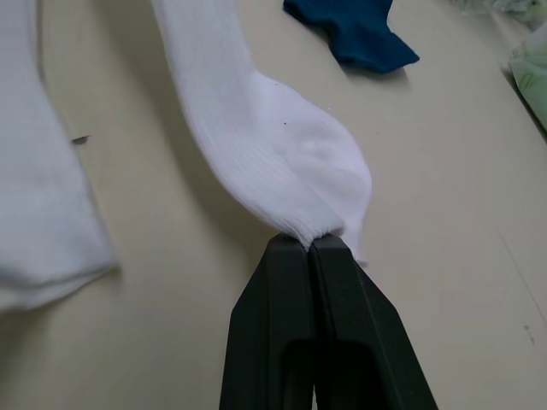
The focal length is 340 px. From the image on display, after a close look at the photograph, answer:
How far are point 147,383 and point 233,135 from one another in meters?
0.08

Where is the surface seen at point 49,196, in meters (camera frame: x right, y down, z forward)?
(-0.061, -0.002, 0.090)

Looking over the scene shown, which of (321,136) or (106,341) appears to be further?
(321,136)

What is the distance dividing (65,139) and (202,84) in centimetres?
4.9

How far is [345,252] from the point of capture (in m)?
0.08

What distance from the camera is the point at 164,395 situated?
85 mm

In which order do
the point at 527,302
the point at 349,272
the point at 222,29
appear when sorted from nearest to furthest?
1. the point at 349,272
2. the point at 222,29
3. the point at 527,302

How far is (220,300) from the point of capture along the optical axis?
0.10m

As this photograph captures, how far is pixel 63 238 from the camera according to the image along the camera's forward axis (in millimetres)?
87

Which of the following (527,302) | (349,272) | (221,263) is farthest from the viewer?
(527,302)

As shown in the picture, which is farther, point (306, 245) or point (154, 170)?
point (154, 170)

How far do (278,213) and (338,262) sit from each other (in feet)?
0.10

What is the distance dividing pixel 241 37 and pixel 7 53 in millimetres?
88

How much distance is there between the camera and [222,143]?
11.5cm

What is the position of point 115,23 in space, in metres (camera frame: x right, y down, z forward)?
(-0.061, -0.069, 0.127)

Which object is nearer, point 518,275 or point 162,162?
point 162,162

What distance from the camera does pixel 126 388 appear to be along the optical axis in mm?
82

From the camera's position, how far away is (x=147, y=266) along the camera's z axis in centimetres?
9.6

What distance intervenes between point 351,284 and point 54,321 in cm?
7.1

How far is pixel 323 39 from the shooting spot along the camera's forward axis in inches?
7.70

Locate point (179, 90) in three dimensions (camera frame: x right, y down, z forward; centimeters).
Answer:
(-3.3, -4.0, 11.8)

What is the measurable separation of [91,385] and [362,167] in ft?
0.41

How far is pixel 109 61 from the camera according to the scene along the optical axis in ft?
0.39
